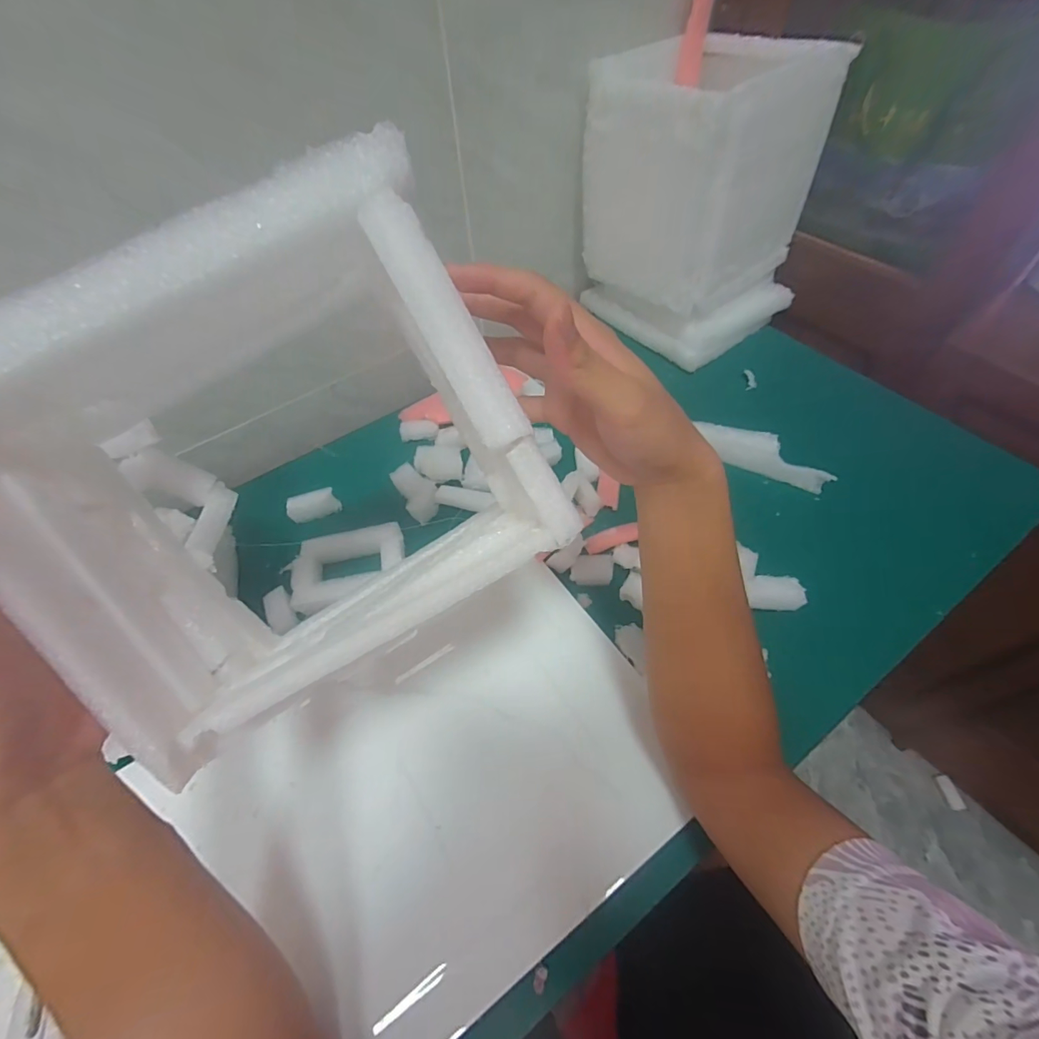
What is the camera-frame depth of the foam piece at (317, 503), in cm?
56.1
